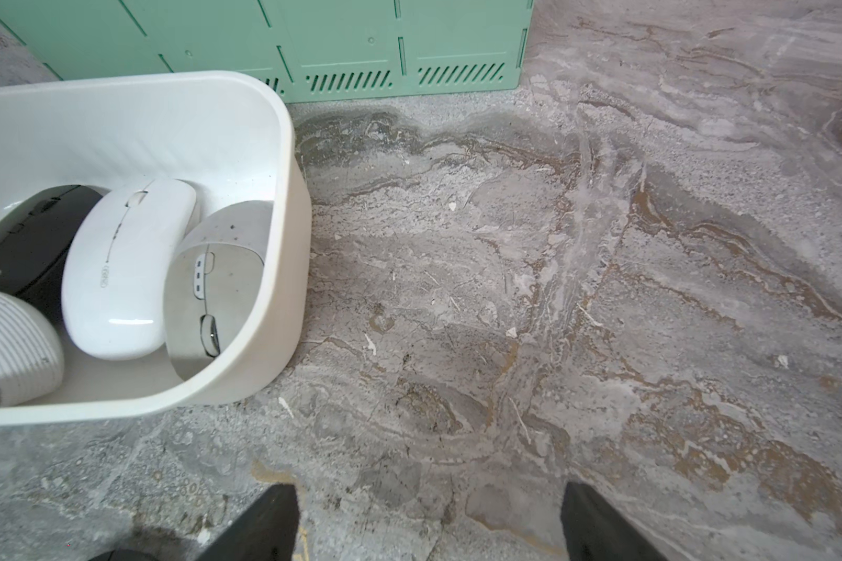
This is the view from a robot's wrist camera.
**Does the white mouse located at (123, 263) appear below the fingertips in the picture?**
no

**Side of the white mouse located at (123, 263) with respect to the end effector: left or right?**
left

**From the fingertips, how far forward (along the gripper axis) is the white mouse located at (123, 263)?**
4.6 inches

